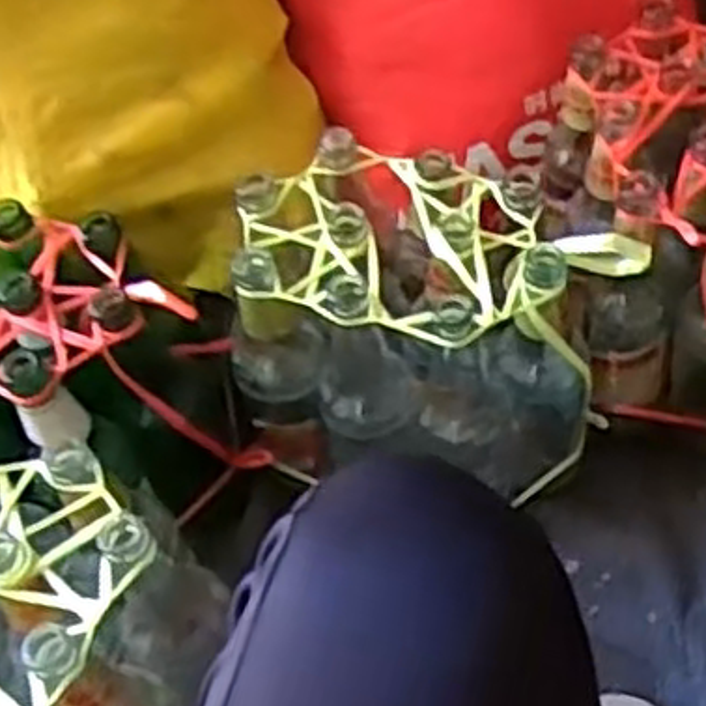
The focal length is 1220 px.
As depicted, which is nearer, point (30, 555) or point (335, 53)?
point (30, 555)

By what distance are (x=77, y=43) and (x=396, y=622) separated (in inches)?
23.40

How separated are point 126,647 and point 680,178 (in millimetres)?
475

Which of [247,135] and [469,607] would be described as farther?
[247,135]

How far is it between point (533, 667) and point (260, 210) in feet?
1.615

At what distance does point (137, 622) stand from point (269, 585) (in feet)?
1.327

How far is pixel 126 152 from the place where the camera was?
35.86 inches

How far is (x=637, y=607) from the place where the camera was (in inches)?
35.92

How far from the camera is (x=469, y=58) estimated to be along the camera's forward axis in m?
0.938

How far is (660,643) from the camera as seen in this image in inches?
34.75

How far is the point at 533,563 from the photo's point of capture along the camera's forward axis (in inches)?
15.85

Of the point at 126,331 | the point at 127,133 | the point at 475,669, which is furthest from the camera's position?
the point at 127,133

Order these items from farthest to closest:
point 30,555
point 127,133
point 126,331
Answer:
point 127,133 > point 126,331 > point 30,555

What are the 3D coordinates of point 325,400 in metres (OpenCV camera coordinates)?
(-0.018, 0.033, 0.850)

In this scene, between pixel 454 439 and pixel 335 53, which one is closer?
pixel 454 439

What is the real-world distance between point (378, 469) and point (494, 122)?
614mm

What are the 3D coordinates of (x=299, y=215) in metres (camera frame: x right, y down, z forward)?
(-0.037, -0.096, 0.853)

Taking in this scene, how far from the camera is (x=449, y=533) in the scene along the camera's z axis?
393 mm

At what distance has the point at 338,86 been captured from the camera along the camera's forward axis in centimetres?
95.5

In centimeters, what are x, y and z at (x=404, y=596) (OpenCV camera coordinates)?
(1.6, 7.6, 38.3)

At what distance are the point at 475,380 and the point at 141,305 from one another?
22.6 cm

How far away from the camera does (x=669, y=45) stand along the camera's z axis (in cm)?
90.1

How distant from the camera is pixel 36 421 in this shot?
778 mm
